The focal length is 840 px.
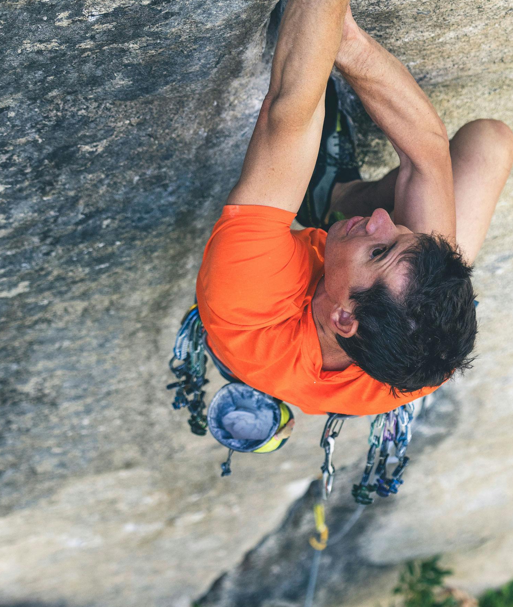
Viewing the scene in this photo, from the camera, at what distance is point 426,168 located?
2.08 meters

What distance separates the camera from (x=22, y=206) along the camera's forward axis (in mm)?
2279

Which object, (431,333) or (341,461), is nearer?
(431,333)

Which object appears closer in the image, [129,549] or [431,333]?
[431,333]

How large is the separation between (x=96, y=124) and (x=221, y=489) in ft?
7.44

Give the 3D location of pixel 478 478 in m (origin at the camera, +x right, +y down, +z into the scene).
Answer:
(1.14, 0.90, 4.28)

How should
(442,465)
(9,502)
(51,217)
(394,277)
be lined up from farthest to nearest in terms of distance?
(442,465)
(9,502)
(51,217)
(394,277)

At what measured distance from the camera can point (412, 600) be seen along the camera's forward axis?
465cm

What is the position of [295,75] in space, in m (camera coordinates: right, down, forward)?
(0.08, -0.49, 1.78)

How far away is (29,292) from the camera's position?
2.60m

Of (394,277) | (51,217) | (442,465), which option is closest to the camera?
(394,277)

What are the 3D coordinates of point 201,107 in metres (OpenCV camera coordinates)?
(-0.14, -0.51, 2.16)

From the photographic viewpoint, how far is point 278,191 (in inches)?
76.5

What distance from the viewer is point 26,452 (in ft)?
10.7

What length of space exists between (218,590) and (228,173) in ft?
9.72

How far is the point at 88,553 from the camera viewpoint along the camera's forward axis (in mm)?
3988

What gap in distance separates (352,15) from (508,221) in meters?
1.16

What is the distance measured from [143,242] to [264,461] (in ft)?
5.20

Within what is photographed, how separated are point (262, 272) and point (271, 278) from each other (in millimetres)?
39

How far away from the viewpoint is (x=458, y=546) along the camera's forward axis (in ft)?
15.7

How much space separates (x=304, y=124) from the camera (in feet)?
6.04

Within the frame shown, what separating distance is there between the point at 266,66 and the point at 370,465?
128 centimetres

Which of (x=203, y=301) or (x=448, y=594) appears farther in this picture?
(x=448, y=594)
